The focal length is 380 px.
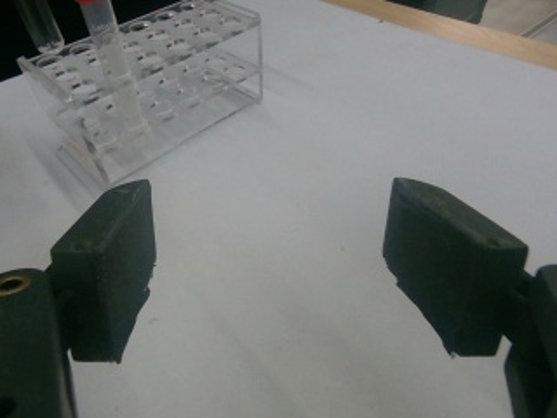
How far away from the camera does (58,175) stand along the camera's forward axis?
268 mm

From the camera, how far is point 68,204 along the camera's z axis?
248 mm

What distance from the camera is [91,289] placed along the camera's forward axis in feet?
0.223

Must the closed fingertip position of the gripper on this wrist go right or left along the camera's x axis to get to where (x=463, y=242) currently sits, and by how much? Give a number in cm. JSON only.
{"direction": "right", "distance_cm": 3.8}

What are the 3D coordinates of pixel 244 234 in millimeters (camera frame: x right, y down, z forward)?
(-21, 16, 231)

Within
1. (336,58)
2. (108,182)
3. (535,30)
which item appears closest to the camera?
(108,182)

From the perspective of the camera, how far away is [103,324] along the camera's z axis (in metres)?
0.070

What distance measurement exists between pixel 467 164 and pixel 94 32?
0.830 ft

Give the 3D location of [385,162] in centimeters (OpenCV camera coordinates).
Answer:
(7.5, -3.3, 27.6)

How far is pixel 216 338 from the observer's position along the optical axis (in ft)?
0.613

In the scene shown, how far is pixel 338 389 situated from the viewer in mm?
173

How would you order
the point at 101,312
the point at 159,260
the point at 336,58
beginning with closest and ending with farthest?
the point at 101,312, the point at 159,260, the point at 336,58

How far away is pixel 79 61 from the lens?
0.725ft

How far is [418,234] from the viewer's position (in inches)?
3.55

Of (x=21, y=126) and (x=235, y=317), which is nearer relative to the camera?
(x=235, y=317)

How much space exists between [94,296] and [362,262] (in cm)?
17.2

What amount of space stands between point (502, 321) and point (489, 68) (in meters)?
0.353

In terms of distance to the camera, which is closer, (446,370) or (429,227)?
(429,227)

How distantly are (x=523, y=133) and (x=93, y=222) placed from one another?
1.039 feet

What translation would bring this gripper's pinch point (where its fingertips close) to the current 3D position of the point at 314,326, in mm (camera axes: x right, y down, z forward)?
(19, 53, 80)

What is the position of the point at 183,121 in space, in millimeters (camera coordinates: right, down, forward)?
(-74, -68, 287)

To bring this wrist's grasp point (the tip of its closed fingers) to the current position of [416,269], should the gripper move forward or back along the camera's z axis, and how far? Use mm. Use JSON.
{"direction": "back", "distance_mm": 22}

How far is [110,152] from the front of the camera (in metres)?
0.247

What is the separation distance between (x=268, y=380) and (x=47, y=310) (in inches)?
5.35

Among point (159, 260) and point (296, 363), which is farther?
point (159, 260)

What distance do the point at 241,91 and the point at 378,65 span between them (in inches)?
5.40

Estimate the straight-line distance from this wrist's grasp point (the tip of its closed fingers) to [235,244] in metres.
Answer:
0.117
